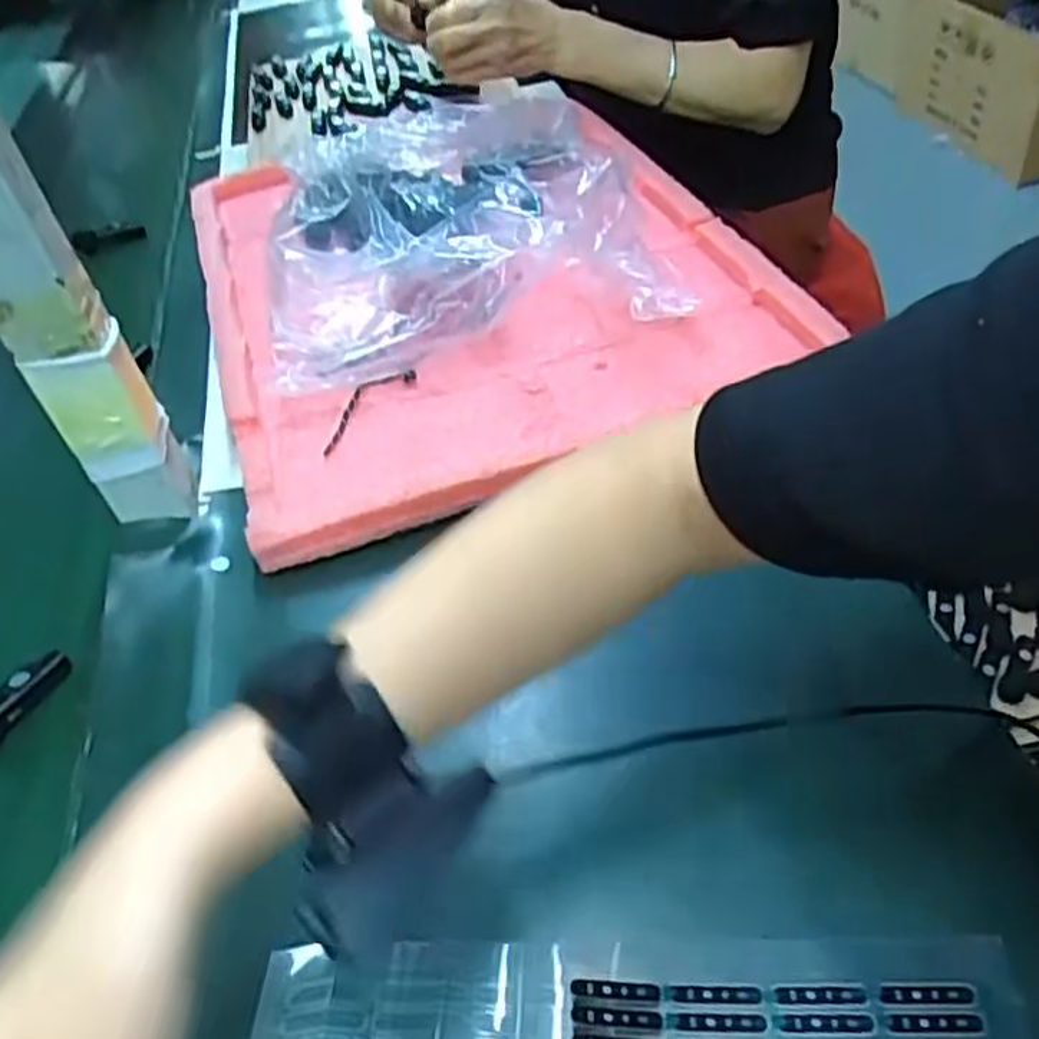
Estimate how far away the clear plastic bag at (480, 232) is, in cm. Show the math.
Edge pixels: (277, 382), (696, 297)
Actual size ≈ 31.3 cm
Apparent size = √((696 − 277)² + (382 − 297)²) = 428 px
Focal length ≈ 880 px
Depth = focal length × actual size ÷ apparent size = 880 × 31.3 ÷ 428 = 64.4 cm
